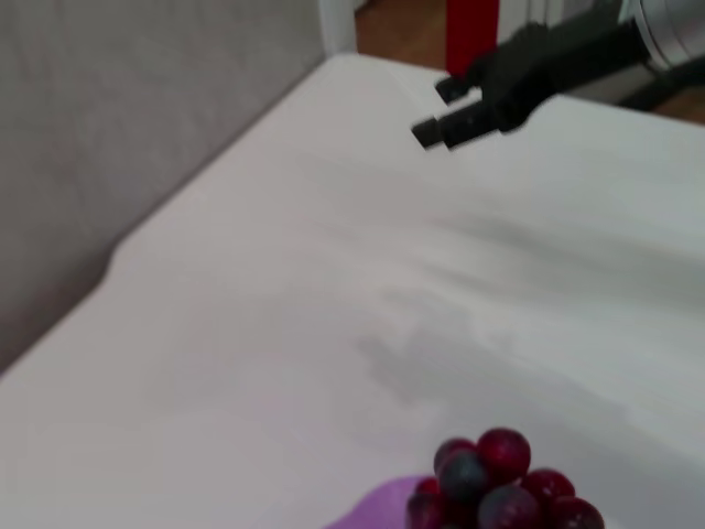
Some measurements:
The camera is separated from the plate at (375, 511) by 0.404 m.
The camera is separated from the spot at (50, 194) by 0.545 m.
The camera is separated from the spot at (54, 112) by 0.524 m.
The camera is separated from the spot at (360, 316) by 0.506 m.
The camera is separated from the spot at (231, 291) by 0.539 m.
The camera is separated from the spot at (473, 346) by 0.476 m.
